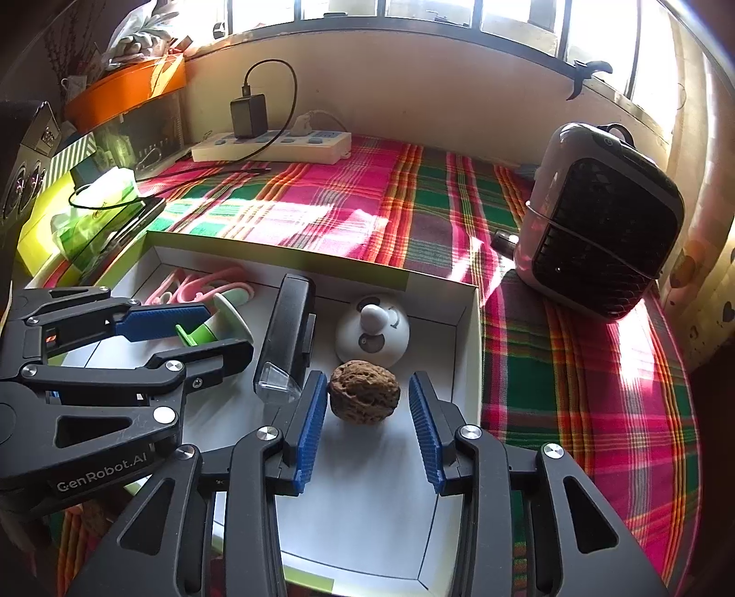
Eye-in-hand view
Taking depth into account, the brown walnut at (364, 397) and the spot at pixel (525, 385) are 10.1 centimetres apart.
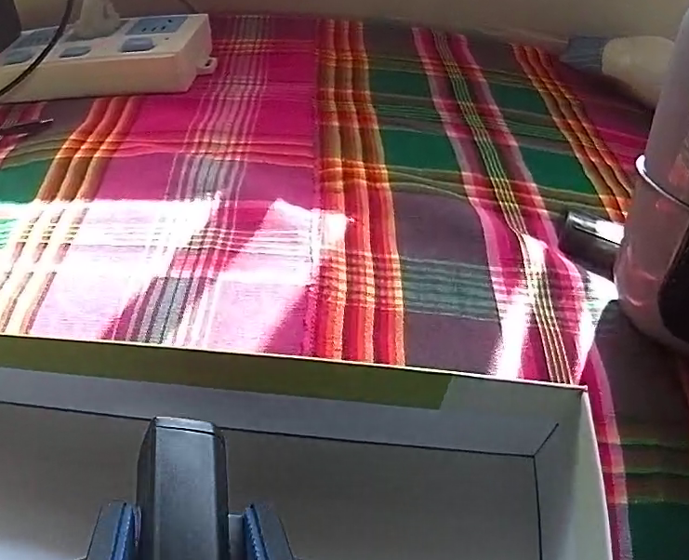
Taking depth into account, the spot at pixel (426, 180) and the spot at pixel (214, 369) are 15.4 centimetres apart.
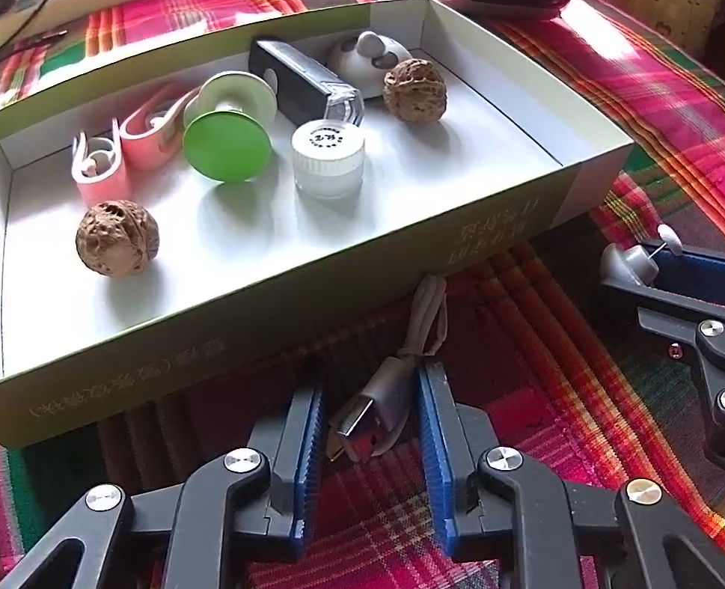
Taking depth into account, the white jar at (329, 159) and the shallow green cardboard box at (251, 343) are 7.1 centimetres apart.
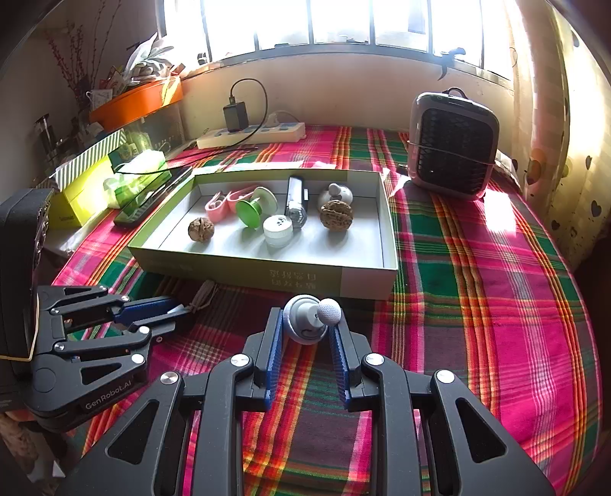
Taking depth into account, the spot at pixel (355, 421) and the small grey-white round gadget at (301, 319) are 7.5 centimetres apart.
